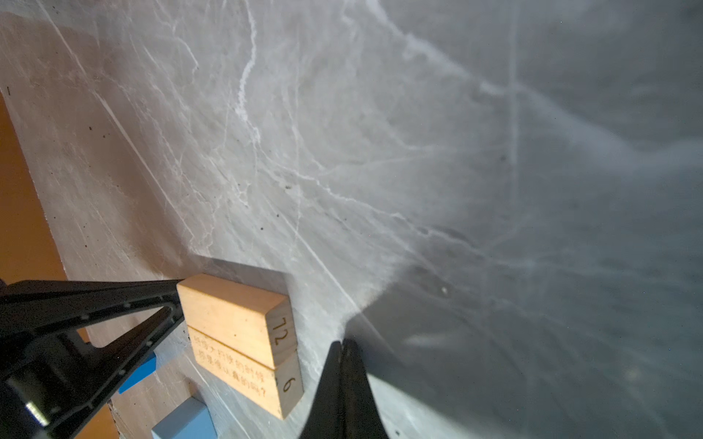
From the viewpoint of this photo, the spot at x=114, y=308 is 12.5 centimetres away.
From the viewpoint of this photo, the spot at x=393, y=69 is 6.5 centimetres away.
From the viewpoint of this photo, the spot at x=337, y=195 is 8.4 centimetres away.
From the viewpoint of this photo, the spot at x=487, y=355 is 6.9 centimetres away.
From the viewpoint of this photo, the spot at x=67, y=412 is 11.4 centimetres away.
